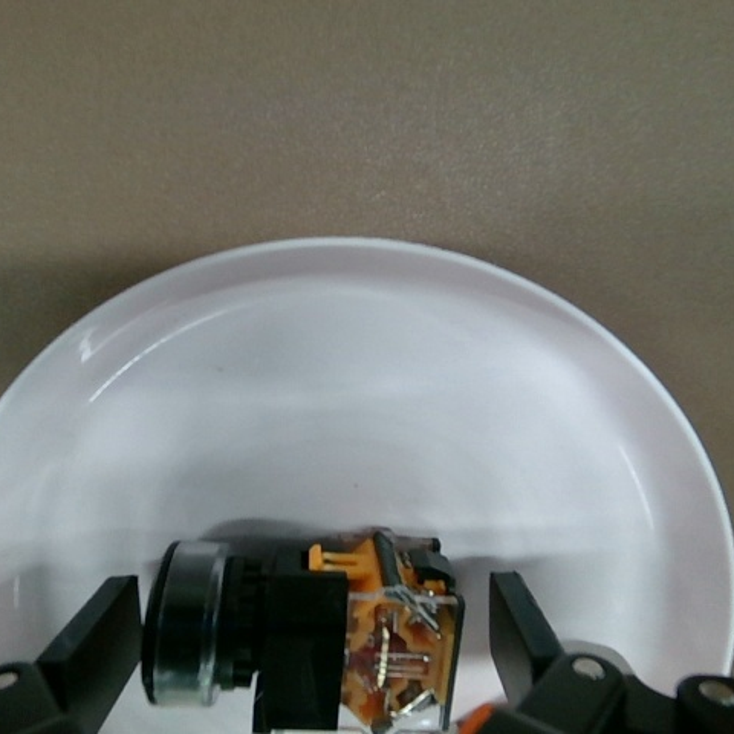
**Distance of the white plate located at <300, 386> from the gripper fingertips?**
0.062 m

